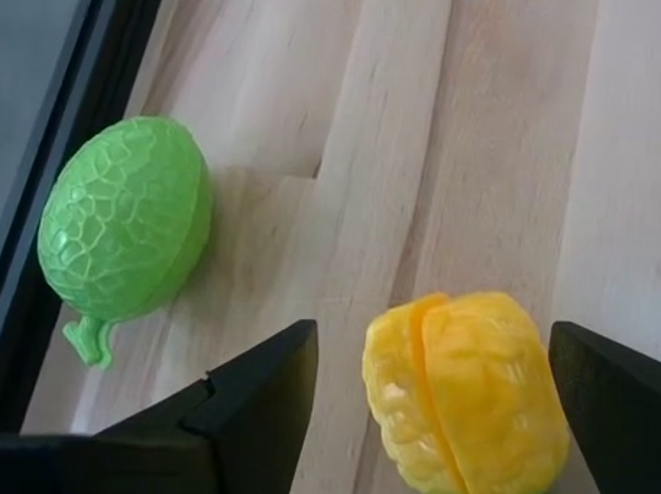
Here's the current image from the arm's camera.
Q1. If the wrist camera rolled 180 degrees about its lens axis, on which side of the yellow fruit at pixel 457,377 would the green bumpy fruit at pixel 126,215 appear, right or left?
A. left
B. right
A1. B

Q2. Placing a thin print of this photo face down on a lightbox and looking down through the paper, which side would the green bumpy fruit at pixel 126,215 appear on: right or left?
A. left
B. right
A2. B

Q3. Which of the yellow fruit at pixel 457,377 or the green bumpy fruit at pixel 126,215 would a wiper moving upward from the image's bottom border reach sooner?
A. the yellow fruit
B. the green bumpy fruit
A3. A

